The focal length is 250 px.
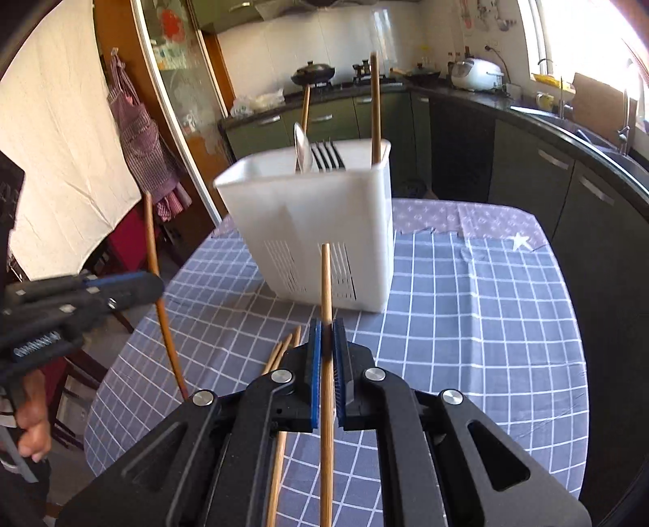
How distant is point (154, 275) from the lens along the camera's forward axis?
0.419 ft

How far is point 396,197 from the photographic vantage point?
1.68 meters

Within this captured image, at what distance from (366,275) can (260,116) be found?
62.36 inches

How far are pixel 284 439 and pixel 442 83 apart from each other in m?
1.97

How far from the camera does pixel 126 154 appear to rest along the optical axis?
0.84 m

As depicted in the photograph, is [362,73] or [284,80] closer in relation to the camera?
[362,73]

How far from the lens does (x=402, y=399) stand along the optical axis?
6.4cm

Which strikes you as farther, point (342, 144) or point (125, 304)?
point (342, 144)

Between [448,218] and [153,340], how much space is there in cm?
46.4

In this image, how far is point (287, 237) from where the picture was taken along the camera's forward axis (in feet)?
0.67

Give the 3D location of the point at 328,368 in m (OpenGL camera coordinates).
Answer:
(0.003, -0.044, -0.103)

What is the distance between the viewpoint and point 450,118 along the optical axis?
3.129 feet

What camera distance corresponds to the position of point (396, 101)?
4.372 ft

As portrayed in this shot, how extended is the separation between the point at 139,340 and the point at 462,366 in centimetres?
41.5

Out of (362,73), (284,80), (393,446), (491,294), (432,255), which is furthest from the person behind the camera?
(284,80)

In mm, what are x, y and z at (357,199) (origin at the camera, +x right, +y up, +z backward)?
(23, 44, -156)

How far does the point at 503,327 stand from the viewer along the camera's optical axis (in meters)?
0.20
